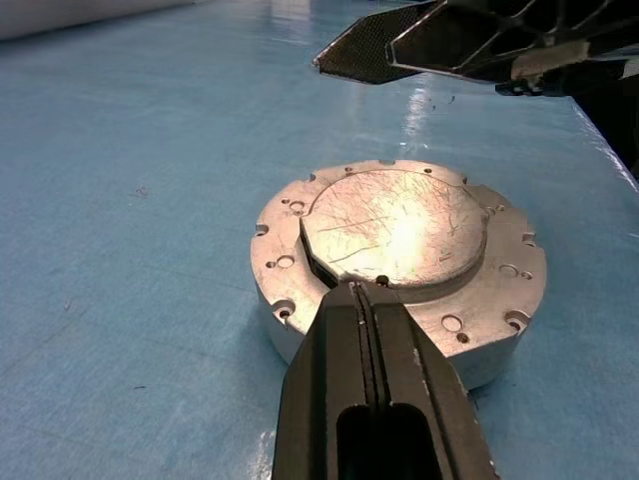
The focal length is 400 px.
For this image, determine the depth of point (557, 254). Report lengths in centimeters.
~18.2 cm
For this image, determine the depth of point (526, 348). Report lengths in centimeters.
~14.0 cm
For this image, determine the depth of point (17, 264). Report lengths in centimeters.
~16.1 cm
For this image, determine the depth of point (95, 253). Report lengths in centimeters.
~17.0 cm
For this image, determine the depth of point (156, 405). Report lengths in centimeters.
~11.8 cm
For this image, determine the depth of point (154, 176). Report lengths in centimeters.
~22.3 cm
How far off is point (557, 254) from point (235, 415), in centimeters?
~15.8 cm
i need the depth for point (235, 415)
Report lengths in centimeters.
~11.8 cm
